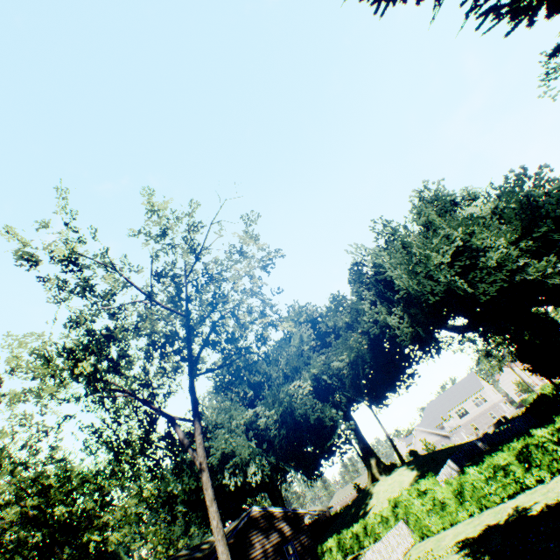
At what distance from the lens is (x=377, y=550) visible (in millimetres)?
16344

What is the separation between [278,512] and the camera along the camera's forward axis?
79.4ft

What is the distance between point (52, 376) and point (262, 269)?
45.4ft

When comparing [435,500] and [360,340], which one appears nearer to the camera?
[435,500]

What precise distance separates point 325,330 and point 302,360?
875cm

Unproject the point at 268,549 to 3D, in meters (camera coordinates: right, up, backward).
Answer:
(-0.91, -20.80, -21.64)

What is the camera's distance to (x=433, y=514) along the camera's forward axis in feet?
59.4

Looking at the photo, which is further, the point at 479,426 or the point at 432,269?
the point at 479,426

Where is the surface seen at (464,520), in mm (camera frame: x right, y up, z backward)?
(11255, -14677, -17109)

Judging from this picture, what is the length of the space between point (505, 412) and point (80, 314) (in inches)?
3207

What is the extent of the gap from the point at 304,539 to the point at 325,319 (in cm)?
3040

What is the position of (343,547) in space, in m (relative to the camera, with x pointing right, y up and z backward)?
(6.64, -27.97, -29.30)

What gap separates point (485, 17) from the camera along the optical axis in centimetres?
648

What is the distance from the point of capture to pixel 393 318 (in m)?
28.3

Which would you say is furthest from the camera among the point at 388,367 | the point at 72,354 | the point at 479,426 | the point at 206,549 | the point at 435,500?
the point at 479,426

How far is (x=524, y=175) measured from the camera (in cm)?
2341

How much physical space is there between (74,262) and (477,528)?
25607 millimetres

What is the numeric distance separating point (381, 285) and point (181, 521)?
116ft

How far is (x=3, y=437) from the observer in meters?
12.7

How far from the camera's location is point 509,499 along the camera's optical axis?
15.7 meters

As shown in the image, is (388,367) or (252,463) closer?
(252,463)

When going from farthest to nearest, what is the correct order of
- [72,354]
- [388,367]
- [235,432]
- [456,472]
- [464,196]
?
[388,367] → [464,196] → [235,432] → [456,472] → [72,354]

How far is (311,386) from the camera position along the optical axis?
35375mm
